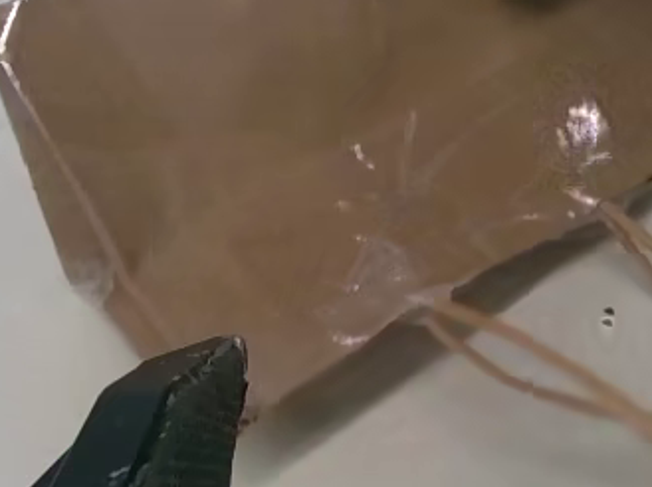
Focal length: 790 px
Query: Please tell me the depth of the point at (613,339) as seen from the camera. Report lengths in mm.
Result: Estimated at 205 mm.
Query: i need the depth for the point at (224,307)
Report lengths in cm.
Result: The point at (224,307) sits about 20.5 cm away.
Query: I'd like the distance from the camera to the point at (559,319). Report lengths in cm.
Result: Roughly 21.3 cm.
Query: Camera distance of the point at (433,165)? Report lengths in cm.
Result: It's 22.2 cm away.
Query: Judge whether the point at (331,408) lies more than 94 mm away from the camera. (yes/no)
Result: yes
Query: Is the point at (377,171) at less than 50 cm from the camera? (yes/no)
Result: yes
